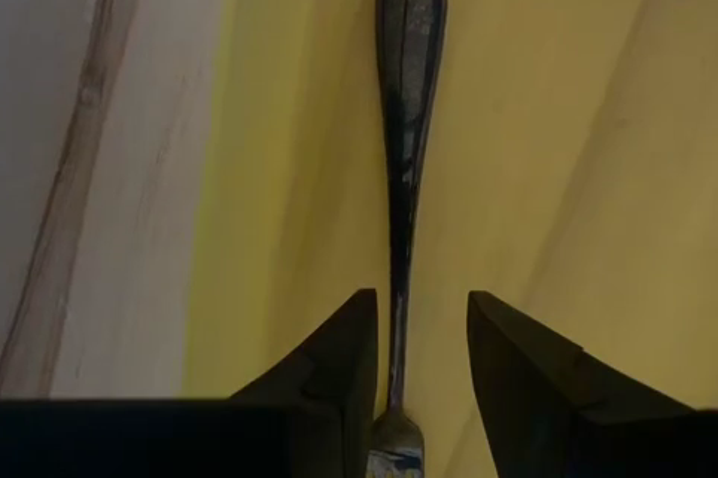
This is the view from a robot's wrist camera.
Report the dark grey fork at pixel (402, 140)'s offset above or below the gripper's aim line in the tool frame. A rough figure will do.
up: 3 centimetres
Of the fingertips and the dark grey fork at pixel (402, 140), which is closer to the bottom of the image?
the fingertips
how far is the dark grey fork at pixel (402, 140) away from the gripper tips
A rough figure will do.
~6 centimetres
